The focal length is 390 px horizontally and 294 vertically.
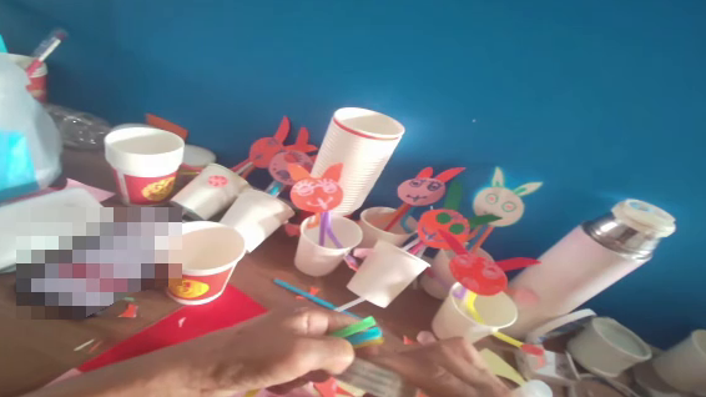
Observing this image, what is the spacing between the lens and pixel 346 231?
44.2 centimetres

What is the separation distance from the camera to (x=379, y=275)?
406 mm

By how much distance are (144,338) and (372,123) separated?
12.88 inches

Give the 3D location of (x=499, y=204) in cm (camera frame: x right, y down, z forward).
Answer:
(16.0, 0.9, 42.3)

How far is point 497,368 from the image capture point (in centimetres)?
40.9

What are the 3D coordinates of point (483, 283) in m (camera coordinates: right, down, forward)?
(0.121, 0.104, 0.362)

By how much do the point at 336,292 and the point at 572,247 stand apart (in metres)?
0.248

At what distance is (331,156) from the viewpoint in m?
0.397

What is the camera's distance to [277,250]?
46.2 centimetres

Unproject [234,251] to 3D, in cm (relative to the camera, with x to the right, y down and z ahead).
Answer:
(-10.9, 6.4, 36.5)

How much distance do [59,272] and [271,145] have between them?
0.268m

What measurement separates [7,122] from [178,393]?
1.210 feet

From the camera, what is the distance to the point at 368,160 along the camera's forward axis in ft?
1.302

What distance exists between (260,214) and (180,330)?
15.9cm

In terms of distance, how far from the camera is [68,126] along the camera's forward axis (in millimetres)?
500

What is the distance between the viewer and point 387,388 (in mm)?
230

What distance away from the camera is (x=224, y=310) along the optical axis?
0.383m

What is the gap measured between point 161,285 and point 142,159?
176 mm
